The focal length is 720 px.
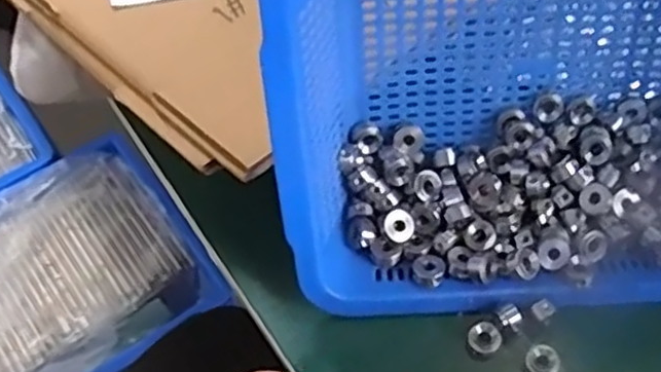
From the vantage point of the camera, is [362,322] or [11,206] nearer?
[362,322]

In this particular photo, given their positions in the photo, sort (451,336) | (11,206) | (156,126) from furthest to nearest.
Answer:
(11,206), (156,126), (451,336)

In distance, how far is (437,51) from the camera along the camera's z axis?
17.73 inches

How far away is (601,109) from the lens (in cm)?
45.8

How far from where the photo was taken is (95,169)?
931 millimetres

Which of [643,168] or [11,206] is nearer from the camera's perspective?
[643,168]

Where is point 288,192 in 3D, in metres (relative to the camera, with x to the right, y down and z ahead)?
(-0.022, 0.004, 0.398)

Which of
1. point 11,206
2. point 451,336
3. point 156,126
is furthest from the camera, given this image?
point 11,206

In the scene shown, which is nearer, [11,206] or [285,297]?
[285,297]

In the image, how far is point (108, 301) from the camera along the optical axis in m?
0.85

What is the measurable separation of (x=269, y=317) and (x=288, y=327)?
0.048 ft

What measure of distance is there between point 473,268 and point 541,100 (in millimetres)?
122

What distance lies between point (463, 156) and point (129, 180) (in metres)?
0.59

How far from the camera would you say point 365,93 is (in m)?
0.47

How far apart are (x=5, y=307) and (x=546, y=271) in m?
0.66

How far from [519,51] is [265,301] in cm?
22.4

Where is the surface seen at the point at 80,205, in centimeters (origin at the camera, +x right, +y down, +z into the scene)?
(-29.0, 2.4, 88.2)

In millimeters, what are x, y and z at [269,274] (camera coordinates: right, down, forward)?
(-37, 56, 457)

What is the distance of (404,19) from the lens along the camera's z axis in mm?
437

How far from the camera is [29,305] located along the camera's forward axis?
848 millimetres

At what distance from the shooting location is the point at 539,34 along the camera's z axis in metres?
0.44

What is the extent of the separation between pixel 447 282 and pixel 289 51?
0.17 m

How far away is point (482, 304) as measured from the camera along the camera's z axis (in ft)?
1.42
